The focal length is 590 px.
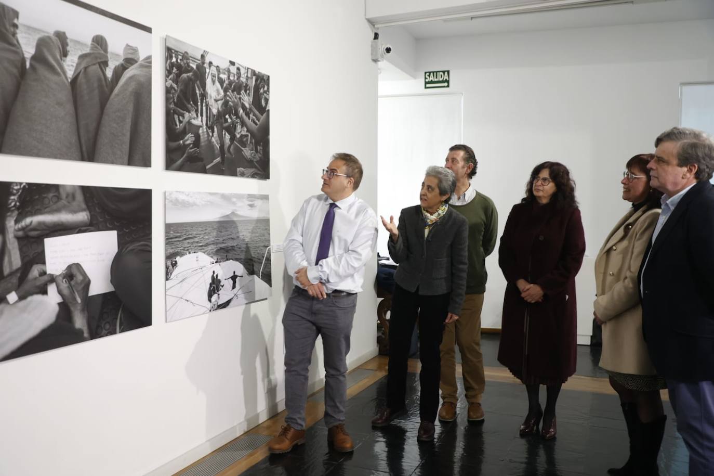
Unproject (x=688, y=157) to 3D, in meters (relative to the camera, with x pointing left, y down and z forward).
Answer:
(-1.25, -0.30, 2.24)

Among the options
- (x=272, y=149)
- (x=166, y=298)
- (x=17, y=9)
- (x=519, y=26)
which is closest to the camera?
(x=17, y=9)

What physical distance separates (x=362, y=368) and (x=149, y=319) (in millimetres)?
2601

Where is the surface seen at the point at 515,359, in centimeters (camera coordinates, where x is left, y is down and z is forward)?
(-93, 71, 345)

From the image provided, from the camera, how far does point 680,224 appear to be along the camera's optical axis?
220cm

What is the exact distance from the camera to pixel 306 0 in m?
4.13

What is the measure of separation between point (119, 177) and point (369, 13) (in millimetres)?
3334

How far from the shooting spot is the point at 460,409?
396 centimetres

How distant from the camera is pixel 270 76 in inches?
146

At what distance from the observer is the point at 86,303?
242 centimetres

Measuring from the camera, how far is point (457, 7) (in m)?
4.89

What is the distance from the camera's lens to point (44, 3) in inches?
87.0

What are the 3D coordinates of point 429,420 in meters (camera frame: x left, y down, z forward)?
(-0.42, 1.06, 3.43)

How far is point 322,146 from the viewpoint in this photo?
4422 millimetres

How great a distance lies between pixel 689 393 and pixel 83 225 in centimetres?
242

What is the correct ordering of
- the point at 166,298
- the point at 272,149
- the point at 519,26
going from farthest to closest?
the point at 519,26, the point at 272,149, the point at 166,298

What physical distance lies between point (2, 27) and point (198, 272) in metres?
1.44

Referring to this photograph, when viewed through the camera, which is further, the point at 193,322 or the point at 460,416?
the point at 460,416

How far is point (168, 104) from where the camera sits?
285 cm

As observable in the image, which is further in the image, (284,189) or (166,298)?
(284,189)

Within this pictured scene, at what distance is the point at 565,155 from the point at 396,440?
425cm

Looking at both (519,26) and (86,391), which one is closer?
(86,391)

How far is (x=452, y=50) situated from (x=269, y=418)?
486cm
